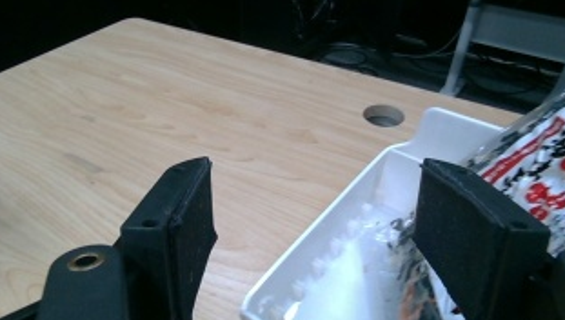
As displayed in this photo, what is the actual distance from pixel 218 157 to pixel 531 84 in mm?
1767

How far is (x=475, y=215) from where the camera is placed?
0.078m

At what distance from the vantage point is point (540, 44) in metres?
1.408

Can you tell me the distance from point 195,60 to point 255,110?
0.171 meters

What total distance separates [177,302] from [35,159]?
1.459ft

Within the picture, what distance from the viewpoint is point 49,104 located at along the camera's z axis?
20.70 inches

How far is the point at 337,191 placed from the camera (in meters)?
0.385

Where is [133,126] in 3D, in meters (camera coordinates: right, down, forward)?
(-0.181, -0.041, 0.481)

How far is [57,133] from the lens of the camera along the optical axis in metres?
0.475

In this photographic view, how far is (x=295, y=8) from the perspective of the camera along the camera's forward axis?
1.722 m

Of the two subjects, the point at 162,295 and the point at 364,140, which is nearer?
the point at 162,295

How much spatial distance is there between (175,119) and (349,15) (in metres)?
1.715

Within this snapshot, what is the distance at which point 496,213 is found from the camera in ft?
0.246

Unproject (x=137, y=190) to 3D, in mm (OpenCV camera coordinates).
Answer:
(-146, 30, 395)

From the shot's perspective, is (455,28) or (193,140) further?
(455,28)

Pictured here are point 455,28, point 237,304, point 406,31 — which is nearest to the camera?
point 237,304

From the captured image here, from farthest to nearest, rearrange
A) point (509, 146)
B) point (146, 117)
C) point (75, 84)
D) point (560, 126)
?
point (75, 84)
point (146, 117)
point (509, 146)
point (560, 126)

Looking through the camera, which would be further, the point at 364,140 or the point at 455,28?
the point at 455,28

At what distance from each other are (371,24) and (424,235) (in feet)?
6.137

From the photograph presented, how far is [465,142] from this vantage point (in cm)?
31.8

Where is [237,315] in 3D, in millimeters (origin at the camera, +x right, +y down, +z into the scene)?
(-34, 115, 288)

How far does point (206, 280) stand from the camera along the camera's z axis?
12.26 inches
